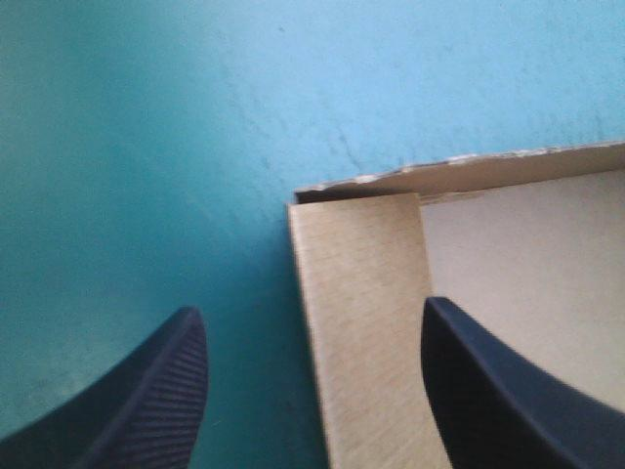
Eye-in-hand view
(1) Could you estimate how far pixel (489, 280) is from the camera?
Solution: 28.1 cm
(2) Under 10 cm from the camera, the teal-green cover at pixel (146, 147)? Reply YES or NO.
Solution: NO
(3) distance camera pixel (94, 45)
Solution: 28.6 cm
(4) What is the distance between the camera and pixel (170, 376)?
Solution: 9.2 cm
